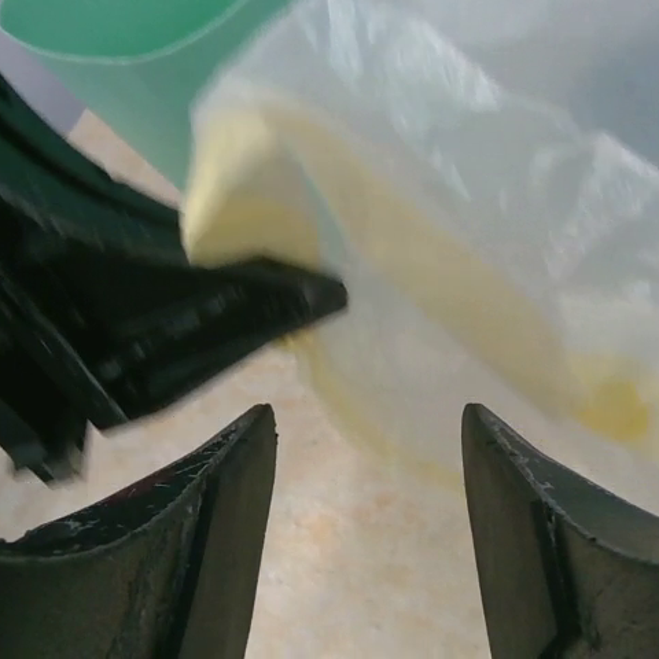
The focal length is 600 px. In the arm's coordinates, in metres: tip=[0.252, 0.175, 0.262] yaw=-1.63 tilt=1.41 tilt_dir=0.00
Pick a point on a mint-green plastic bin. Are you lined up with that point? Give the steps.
Mint-green plastic bin: at (102, 44)
Going straight down, the gripper lands at: (521, 570)
Gap right in the picture ≈ -0.196 m
Gap up in the picture ≈ 0.292 m
Picture right, in the arm's axes = (cos(yaw), sin(yaw)) = (cos(-1.63), sin(-1.63)) = (-0.059, -0.998)
Picture up, in the arm's axes = (-sin(yaw), cos(yaw)) = (0.998, -0.059)
Move = gap right × picture right + gap up × picture up = -0.196 × (-0.059, -0.998) + 0.292 × (0.998, -0.059) = (0.303, 0.178) m
New position = tip + move = (0.252, 0.175) + (0.303, 0.178) = (0.555, 0.353) m
Length of the move = √(0.303² + 0.178²) = 0.351 m
Lined up (within 0.02 m)? 0.351 ≥ 0.02, so no
